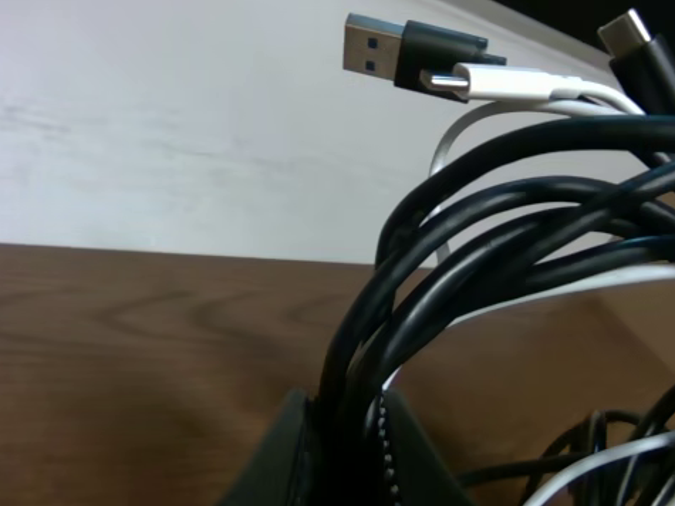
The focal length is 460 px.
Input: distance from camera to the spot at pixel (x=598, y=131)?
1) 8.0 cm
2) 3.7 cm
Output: 1
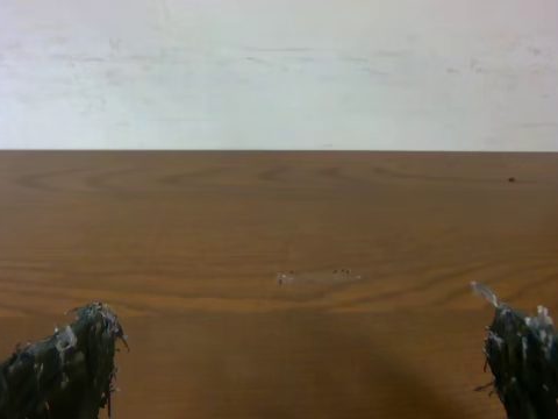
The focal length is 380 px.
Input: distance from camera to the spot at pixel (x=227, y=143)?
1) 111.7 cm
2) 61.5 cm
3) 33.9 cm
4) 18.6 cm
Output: 2
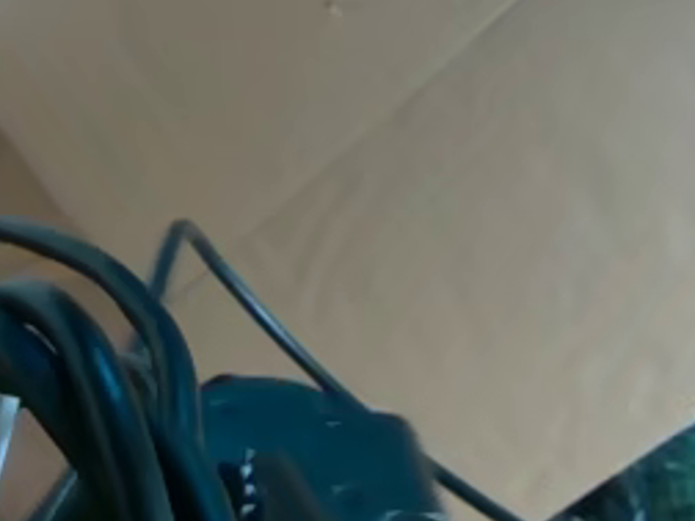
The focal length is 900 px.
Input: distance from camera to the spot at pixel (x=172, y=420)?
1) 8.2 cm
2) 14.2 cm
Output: 1
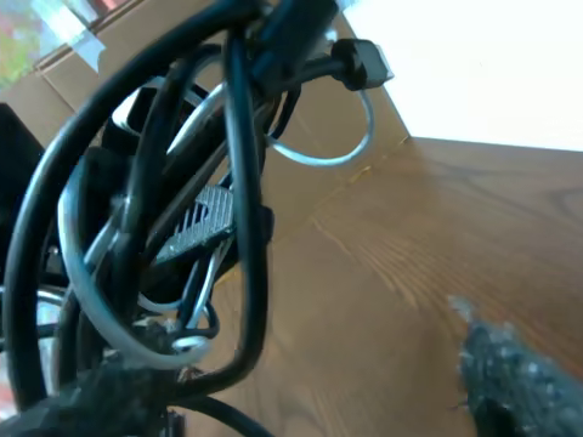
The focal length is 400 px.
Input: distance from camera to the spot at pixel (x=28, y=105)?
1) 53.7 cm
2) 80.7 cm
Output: 2
